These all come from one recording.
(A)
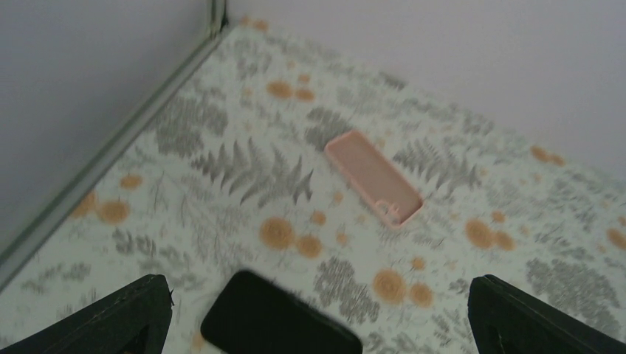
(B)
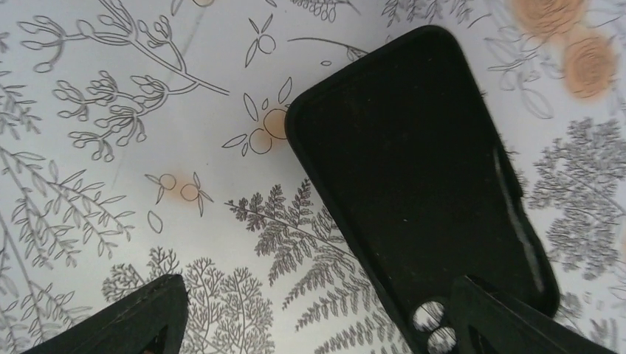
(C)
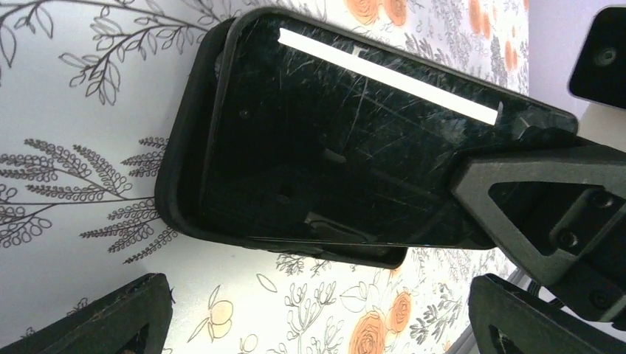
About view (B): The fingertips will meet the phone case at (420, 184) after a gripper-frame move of 2 inches to the right, 0 inches up and 2 inches forward.
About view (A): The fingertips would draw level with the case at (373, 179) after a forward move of 13 inches.
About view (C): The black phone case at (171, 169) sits 4 inches from the camera.
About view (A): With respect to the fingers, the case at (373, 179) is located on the right.
